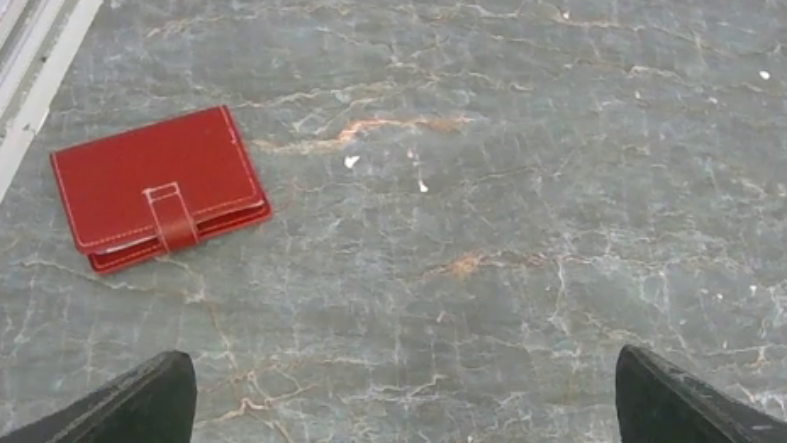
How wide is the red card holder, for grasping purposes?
Just about 10.2 cm.
